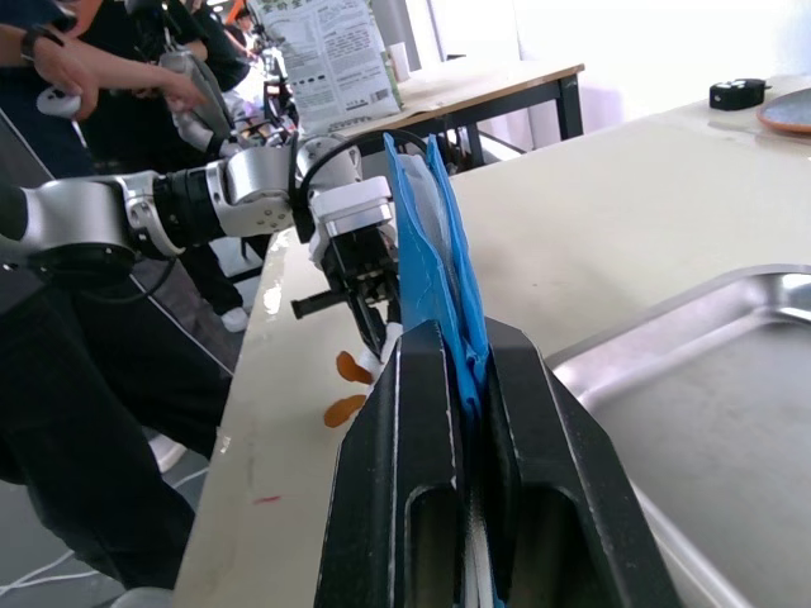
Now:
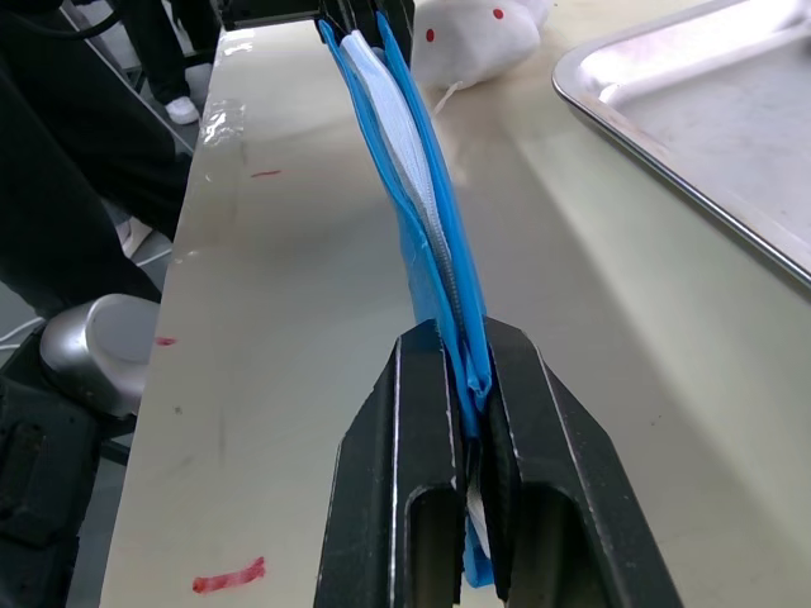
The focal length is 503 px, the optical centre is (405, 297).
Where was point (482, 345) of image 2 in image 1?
on the gripper
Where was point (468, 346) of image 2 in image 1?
on the gripper
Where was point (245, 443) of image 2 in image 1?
out of view
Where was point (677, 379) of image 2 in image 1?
out of view
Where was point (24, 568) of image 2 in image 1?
out of view
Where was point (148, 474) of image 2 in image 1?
out of view
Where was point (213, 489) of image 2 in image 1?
out of view
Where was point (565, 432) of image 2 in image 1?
on the gripper
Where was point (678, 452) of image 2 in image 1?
out of view
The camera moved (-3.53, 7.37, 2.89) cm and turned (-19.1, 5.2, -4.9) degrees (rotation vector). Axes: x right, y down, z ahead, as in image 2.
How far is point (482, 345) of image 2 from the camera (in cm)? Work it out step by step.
Same point in image 1: it moves with the camera, so can't triangulate
Depth by eye ≈ 7.4 cm
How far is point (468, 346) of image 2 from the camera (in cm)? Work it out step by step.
Same point in image 1: it moves with the camera, so can't triangulate
Depth by eye ≈ 7.6 cm
